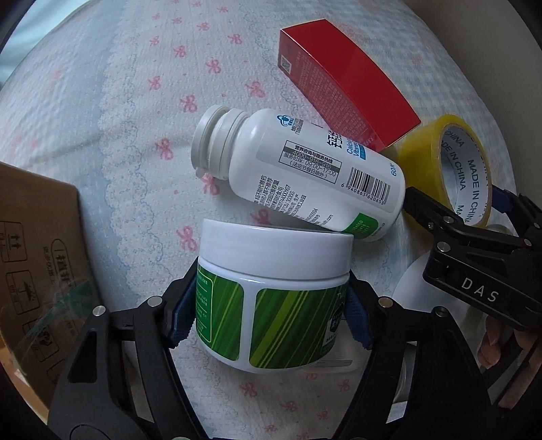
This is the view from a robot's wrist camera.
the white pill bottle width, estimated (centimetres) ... 4.1
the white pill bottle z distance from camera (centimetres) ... 8.2
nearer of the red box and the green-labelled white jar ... green-labelled white jar
